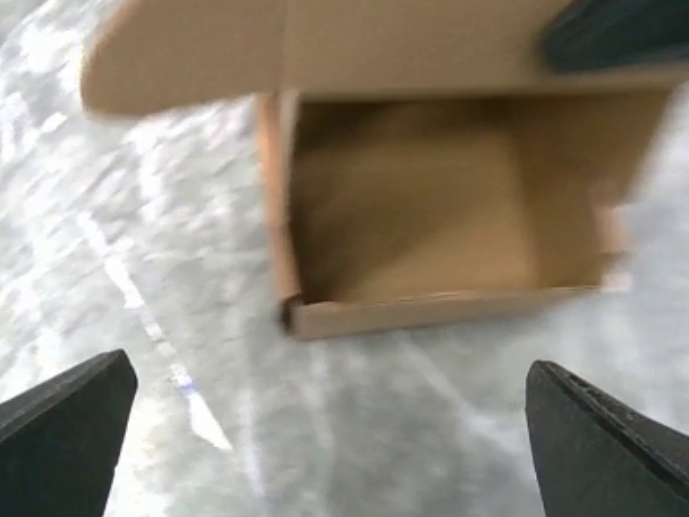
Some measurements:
Question: How far is the surface at (162, 273) from where the picture was taken?
[1] 0.906m
[2] 0.502m
[3] 0.278m
Answer: 3

Question: The surface at (198, 142) or the surface at (282, 63), which one's closer?
[1] the surface at (282, 63)
[2] the surface at (198, 142)
Answer: 1

Question: Which has the larger depth value, the surface at (332, 512) or the surface at (627, 514)?
[1] the surface at (627, 514)
[2] the surface at (332, 512)
Answer: 2

Question: Compute the depth of the surface at (596, 175) in camera coordinates.
[1] 0.136m
[2] 0.243m
Answer: 2

Question: Along the viewing direction, how far away is the surface at (36, 70)?
[1] 0.178m
[2] 0.301m
Answer: 2

Question: Distance between the surface at (36, 70) and the surface at (282, 63) please
[1] 0.061m
[2] 0.200m
[3] 0.111m
[4] 0.360m
Answer: 2

